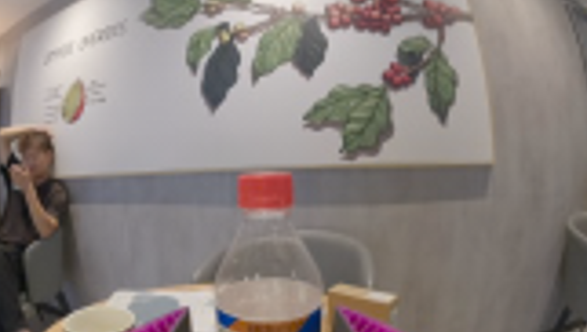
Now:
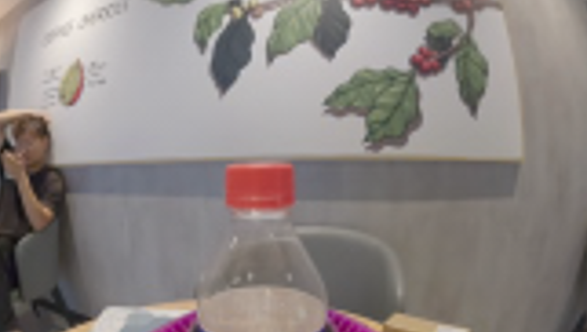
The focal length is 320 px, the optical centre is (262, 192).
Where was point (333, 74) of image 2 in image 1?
[311, 91]
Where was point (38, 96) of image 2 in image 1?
[40, 112]
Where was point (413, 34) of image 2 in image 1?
[386, 51]
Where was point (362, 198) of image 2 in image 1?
[340, 203]
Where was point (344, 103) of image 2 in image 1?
[322, 118]
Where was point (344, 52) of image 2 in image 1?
[322, 71]
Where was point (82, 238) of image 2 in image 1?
[84, 246]
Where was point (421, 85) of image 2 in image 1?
[392, 99]
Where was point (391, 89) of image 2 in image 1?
[365, 103]
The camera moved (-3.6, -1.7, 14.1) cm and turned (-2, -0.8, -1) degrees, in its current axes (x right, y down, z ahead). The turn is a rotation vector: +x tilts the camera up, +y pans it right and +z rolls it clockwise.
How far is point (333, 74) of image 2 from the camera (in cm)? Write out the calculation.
Match in image 1: (311, 91)
Lens distortion: too large to triangulate
Depth ~ 114.9 cm
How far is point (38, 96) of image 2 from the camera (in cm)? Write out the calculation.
Match in image 1: (40, 112)
Lens distortion: too large to triangulate
Depth ~ 163.2 cm
